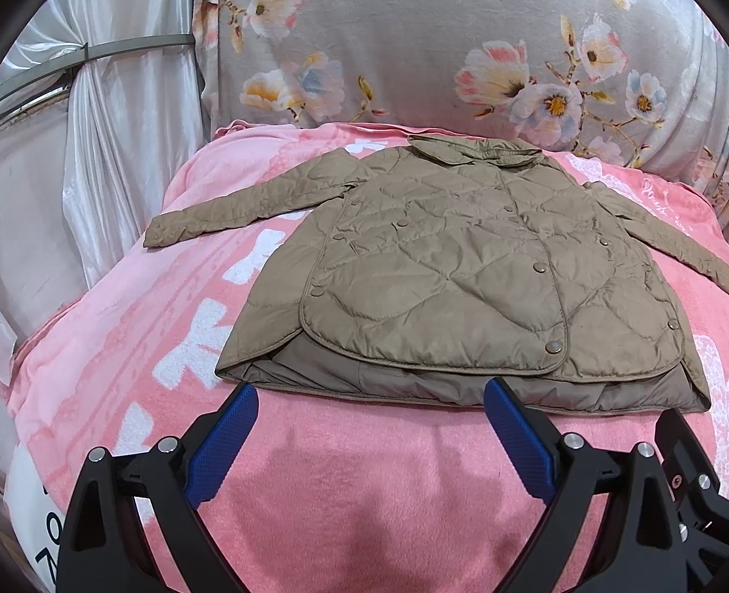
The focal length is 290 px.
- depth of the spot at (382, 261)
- The spot at (382, 261) sits about 27.4 centimeters away.
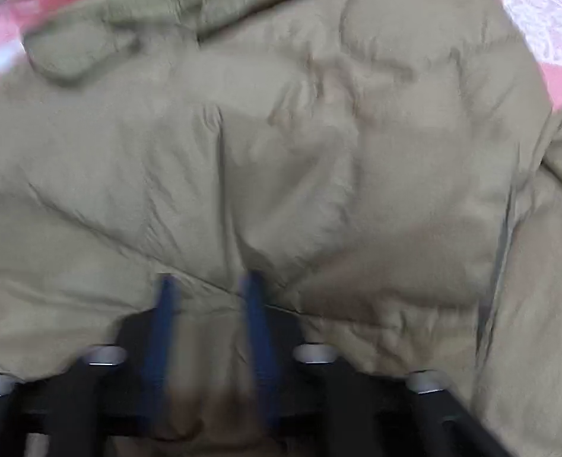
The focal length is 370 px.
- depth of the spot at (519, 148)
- The spot at (519, 148) sits about 10.8 centimeters away.
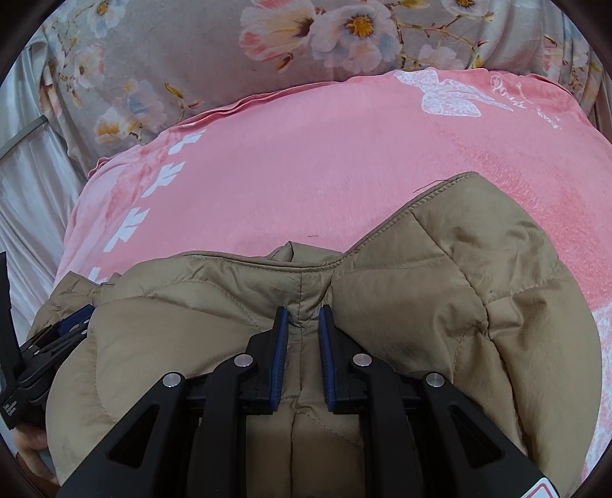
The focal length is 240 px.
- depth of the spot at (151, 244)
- The spot at (151, 244) sits about 26.9 centimeters away.
